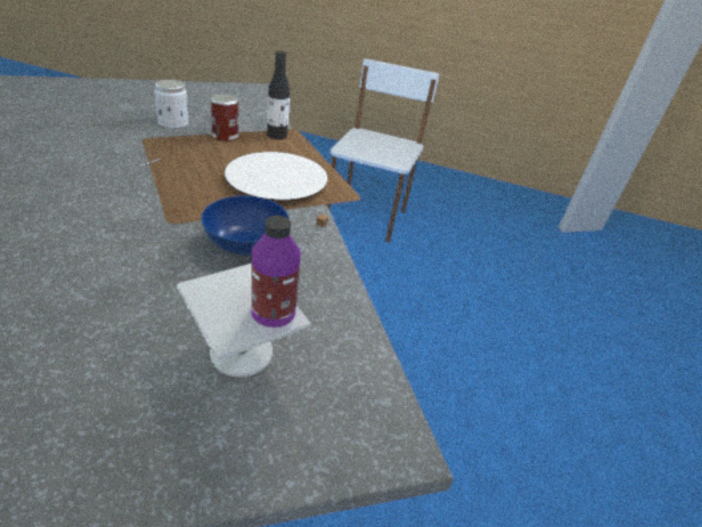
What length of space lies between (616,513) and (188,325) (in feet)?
5.22

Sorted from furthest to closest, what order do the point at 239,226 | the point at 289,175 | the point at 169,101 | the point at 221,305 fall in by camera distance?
the point at 169,101 → the point at 289,175 → the point at 239,226 → the point at 221,305

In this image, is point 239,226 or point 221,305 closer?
point 221,305

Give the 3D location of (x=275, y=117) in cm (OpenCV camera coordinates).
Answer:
(-21.0, -40.6, 130.0)

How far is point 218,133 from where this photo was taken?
4.151ft

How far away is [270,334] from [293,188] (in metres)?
0.58

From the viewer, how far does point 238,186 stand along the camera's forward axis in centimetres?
105.8

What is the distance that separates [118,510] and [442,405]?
1504mm

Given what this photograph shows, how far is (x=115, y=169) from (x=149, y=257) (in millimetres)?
372

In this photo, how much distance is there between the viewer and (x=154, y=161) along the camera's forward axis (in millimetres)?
1135

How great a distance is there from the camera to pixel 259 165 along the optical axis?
118.1 centimetres

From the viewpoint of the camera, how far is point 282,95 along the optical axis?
1266mm

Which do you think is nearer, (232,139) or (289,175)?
(289,175)

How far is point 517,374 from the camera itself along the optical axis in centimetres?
203.4

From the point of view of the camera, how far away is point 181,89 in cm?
126.3

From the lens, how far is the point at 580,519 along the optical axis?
1.57m

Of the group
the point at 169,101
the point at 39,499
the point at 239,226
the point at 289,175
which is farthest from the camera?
the point at 169,101

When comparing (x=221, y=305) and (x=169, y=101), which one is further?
(x=169, y=101)

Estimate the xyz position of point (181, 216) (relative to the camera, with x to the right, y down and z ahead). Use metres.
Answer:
(-0.353, -0.098, 0.960)

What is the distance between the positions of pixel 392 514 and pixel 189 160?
1210 millimetres

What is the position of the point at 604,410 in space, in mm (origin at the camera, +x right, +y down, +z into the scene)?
(1002, 582, 1946)

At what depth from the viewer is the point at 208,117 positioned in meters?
1.41

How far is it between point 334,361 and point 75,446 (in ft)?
1.15
